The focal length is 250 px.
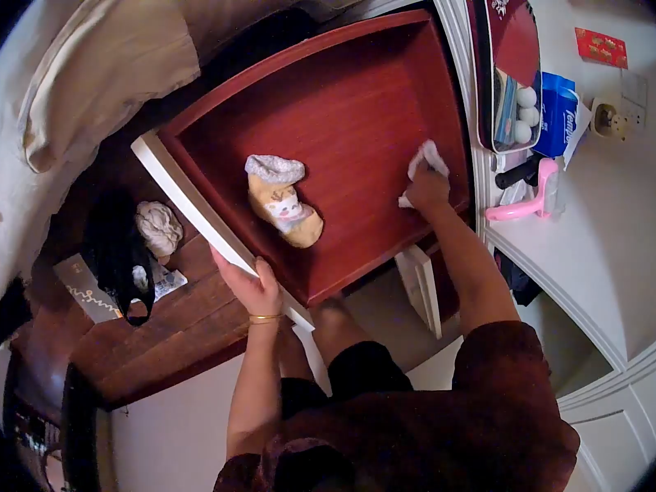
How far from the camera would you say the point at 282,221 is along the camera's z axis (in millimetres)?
460

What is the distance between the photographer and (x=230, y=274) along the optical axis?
0.34 m

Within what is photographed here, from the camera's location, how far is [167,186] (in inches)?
9.66

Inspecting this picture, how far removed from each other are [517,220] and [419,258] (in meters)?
0.22

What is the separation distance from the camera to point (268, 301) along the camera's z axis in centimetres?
35.8

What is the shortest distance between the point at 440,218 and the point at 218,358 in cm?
123.2

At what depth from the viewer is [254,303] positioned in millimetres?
356

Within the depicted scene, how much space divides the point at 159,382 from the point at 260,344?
140.3 centimetres

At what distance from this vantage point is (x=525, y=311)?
0.64m

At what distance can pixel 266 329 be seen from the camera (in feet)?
1.19

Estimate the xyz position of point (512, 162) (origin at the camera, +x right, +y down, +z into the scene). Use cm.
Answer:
(30.7, -13.9, 32.2)

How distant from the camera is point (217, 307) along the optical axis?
41.42 inches

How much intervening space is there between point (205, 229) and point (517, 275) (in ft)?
2.15

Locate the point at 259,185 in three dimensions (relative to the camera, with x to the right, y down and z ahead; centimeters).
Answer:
(-11.8, -10.4, 41.6)

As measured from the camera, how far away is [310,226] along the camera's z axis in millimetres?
506

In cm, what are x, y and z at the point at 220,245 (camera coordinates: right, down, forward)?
(-14.4, 0.0, 31.8)
